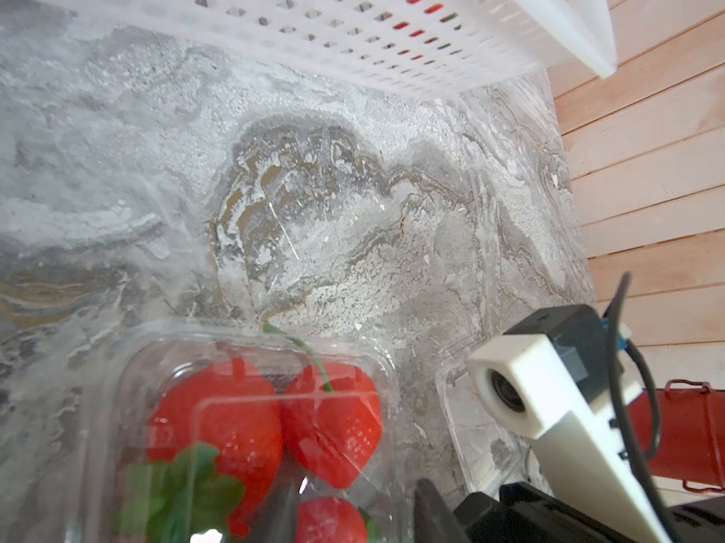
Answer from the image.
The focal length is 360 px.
Compute the distance along the gripper's forward axis from the finger tips to the filled box near (110, 409).
20 millimeters
Tell me the sideways distance I'd have to cover to line up with the filled box near (110, 409).
A) 73 millimeters right
B) 73 millimeters left
B) 73 millimeters left
